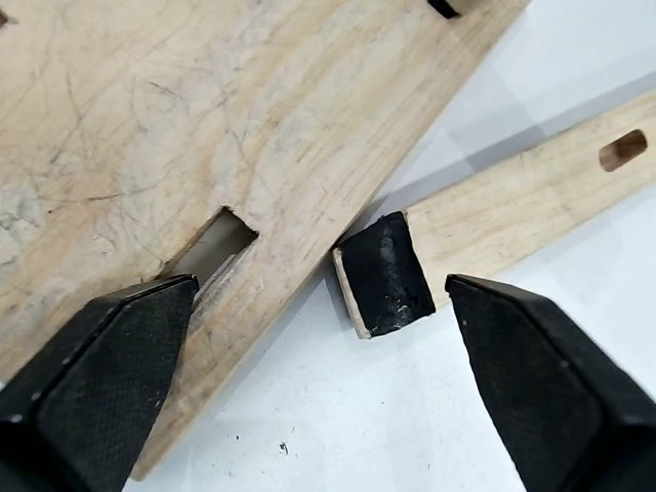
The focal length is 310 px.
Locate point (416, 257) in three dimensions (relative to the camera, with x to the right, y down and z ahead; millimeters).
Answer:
(31, -3, 106)

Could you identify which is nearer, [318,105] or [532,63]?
[318,105]

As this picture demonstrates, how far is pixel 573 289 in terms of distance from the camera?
13.9cm

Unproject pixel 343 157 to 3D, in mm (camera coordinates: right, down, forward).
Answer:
(6, -38, 108)

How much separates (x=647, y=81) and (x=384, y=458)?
22.3cm

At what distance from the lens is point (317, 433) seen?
0.374 ft

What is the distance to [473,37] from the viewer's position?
0.393ft

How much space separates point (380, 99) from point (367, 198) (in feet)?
0.12

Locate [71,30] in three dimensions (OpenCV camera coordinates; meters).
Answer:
(-0.077, -0.072, 0.093)

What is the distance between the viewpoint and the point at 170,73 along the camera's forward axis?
0.10 m

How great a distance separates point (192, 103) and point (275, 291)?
0.215ft

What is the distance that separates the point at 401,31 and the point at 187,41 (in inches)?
2.93

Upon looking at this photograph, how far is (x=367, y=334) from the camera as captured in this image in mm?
110

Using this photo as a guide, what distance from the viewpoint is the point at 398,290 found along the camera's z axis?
0.345ft

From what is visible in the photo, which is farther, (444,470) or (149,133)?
(444,470)

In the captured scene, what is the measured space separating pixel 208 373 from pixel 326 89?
101 millimetres

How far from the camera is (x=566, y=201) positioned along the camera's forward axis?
4.61 inches

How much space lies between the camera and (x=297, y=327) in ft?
0.38

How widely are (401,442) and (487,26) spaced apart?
0.541 ft

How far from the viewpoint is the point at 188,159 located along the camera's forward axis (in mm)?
98
